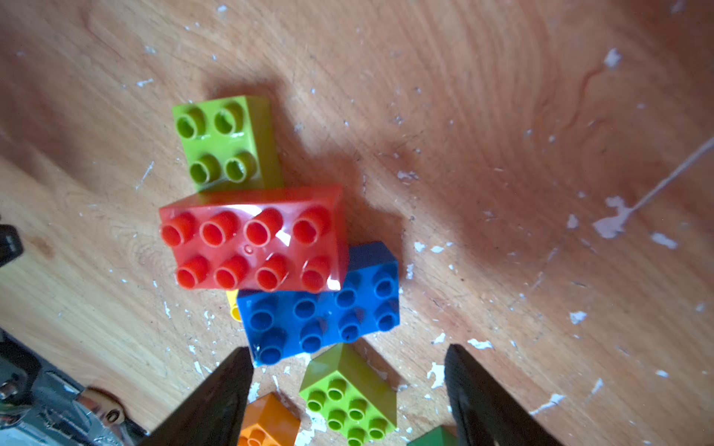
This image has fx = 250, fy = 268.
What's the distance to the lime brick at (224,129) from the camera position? 95 mm
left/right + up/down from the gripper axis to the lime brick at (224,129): left 48 mm / up 73 mm
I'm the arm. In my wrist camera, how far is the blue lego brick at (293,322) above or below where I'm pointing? up 4 mm
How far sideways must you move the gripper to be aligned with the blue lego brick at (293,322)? left 24 mm
